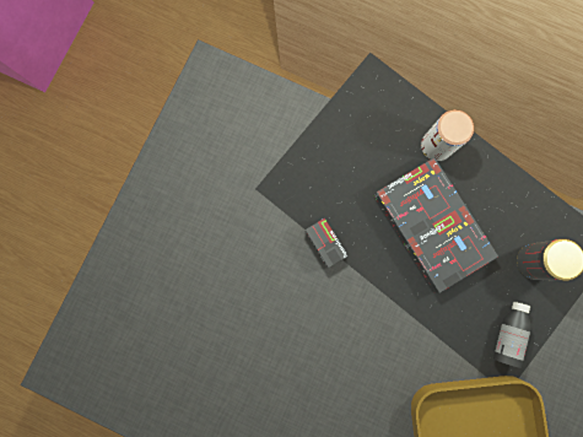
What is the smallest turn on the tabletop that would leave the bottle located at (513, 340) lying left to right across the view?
73 deg.
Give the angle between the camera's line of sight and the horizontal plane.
83 deg.
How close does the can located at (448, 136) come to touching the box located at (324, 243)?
25 cm.
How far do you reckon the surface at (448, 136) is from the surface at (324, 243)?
30 cm.
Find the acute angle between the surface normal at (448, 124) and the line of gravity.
1 deg.
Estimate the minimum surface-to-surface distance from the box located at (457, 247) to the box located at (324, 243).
11 cm.
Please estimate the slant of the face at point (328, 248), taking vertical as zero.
89 deg.
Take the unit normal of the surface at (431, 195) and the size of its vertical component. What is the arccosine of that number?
0 deg.
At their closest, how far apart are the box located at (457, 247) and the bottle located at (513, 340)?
9 cm.
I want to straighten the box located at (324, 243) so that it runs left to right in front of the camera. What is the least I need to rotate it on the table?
59 deg.
